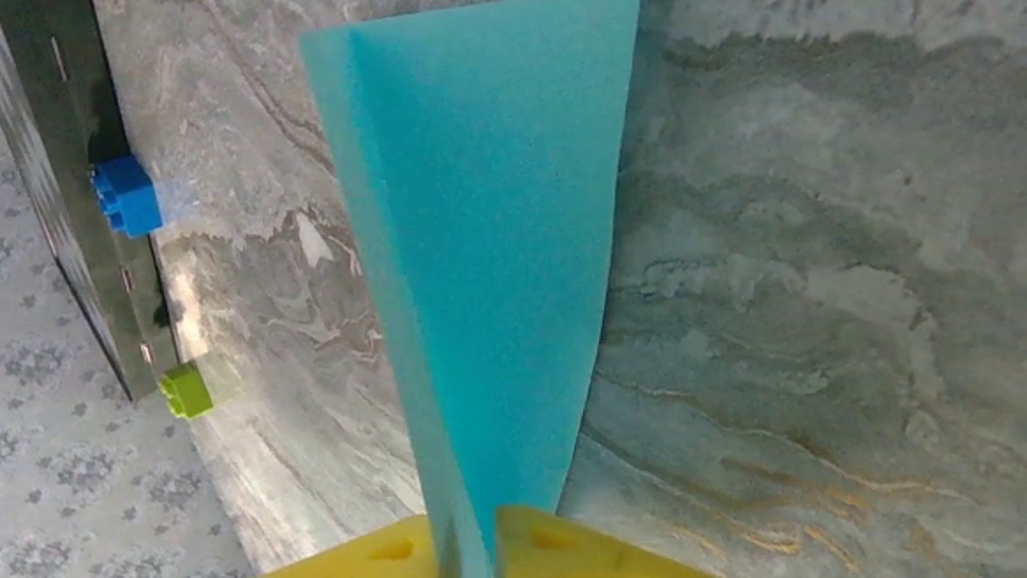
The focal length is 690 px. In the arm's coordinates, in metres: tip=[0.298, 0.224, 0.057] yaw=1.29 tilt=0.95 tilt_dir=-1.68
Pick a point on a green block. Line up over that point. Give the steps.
Green block: pixel (184, 386)
Spot straight below the gripper: (675, 410)
Error right in the image ≈ -0.367 m
Error up in the image ≈ -0.238 m (as if seen from straight overhead; perspective puts the point's pixel above the landing spot)
Image right, in the arm's axes = (cos(yaw), sin(yaw)) = (cos(1.29), sin(1.29)) = (0.277, 0.961)
Image up, in the arm's axes = (-sin(yaw), cos(yaw)) = (-0.961, 0.277)
Move = error right × image right + error up × image up = -0.367 × (0.277, 0.961) + (-0.238) × (-0.961, 0.277) = (0.127, -0.419) m
Goal = tip + move = (0.298, 0.224) + (0.127, -0.419) = (0.425, -0.195) m
Length of the move = √(0.127² + (-0.419)²) = 0.438 m
Lined up before the move (within 0.02 m)? 0.438 ≥ 0.02, so no
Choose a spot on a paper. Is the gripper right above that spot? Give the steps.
Paper: pixel (472, 122)
Spot straight below the gripper: (675, 410)
Error right in the image ≈ -0.032 m
Error up in the image ≈ 0.045 m
Image right, in the arm's axes = (cos(yaw), sin(yaw)) = (cos(1.29), sin(1.29)) = (0.277, 0.961)
Image up, in the arm's axes = (-sin(yaw), cos(yaw)) = (-0.961, 0.277)
Move = error right × image right + error up × image up = -0.032 × (0.277, 0.961) + 0.045 × (-0.961, 0.277) = (-0.052, -0.018) m
Goal = tip + move = (0.298, 0.224) + (-0.052, -0.018) = (0.246, 0.206) m
Length of the move = √((-0.052)² + (-0.018)²) = 0.055 m
Lined up (within 0.02 m)? 0.055 ≥ 0.02, so no
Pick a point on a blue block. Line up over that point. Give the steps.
Blue block: pixel (124, 189)
Spot straight below the gripper: (675, 410)
Error right in the image ≈ -0.331 m
Error up in the image ≈ -0.073 m (as if seen from straight overhead; perspective puts the point's pixel above the landing spot)
Image right, in the arm's axes = (cos(yaw), sin(yaw)) = (cos(1.29), sin(1.29)) = (0.277, 0.961)
Image up, in the arm's axes = (-sin(yaw), cos(yaw)) = (-0.961, 0.277)
Move = error right × image right + error up × image up = -0.331 × (0.277, 0.961) + (-0.073) × (-0.961, 0.277) = (-0.022, -0.338) m
Goal = tip + move = (0.298, 0.224) + (-0.022, -0.338) = (0.276, -0.114) m
Length of the move = √((-0.022)² + (-0.338)²) = 0.339 m
Lined up before the move (within 0.02 m)? 0.339 ≥ 0.02, so no
